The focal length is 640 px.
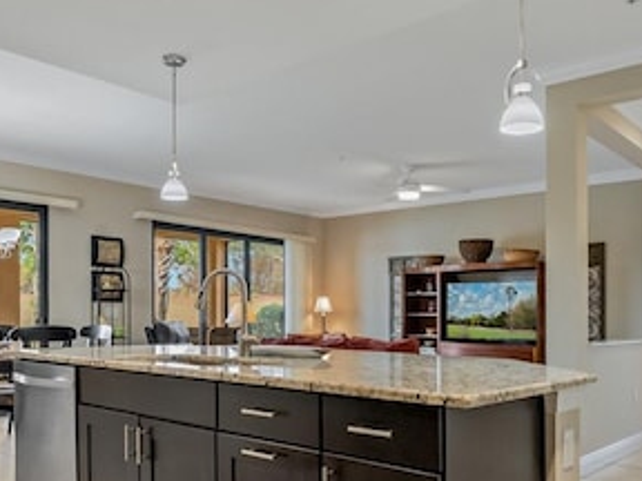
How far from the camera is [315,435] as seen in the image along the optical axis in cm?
177

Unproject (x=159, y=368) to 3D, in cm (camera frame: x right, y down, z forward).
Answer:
(-58, 47, 225)

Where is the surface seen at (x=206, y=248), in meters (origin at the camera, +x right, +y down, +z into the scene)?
(-1.59, 0.14, 8.84)

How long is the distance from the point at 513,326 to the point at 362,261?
2.74m

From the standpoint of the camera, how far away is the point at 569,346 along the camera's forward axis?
3.90 metres

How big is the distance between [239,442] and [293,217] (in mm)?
8130

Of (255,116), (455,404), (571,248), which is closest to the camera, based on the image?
(455,404)

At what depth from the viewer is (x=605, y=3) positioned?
3.39m

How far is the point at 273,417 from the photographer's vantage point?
188cm

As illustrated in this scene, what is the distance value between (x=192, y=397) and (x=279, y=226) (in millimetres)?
7669

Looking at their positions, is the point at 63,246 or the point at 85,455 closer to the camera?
the point at 85,455

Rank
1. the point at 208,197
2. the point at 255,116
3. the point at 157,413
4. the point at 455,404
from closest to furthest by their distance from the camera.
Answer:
the point at 455,404
the point at 157,413
the point at 255,116
the point at 208,197

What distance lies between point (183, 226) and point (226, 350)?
5.50 metres

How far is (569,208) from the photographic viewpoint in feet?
13.2

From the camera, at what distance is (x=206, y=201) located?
8.72m

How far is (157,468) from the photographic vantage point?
225cm

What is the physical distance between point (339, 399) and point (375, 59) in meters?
3.00

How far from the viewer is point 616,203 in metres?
7.40

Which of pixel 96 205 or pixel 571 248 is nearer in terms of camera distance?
pixel 571 248

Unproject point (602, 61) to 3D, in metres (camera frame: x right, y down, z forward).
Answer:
(1.66, -1.03, 4.02)

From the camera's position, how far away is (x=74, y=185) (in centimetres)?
715

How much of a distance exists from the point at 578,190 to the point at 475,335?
14.3 ft

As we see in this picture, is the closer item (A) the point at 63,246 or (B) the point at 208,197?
(A) the point at 63,246
